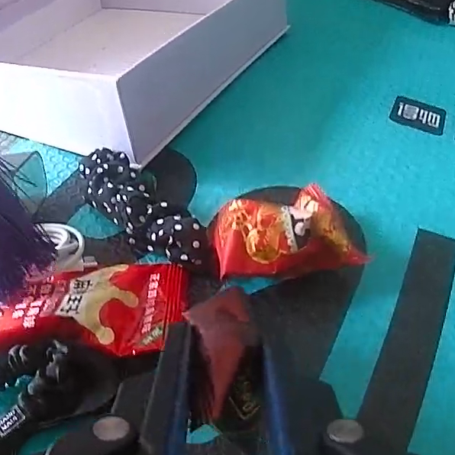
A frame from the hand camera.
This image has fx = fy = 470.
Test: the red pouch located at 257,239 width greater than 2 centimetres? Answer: Yes.
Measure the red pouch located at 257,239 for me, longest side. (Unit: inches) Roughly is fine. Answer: 2 inches.
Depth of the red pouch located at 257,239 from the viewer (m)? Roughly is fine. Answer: 0.20 metres.
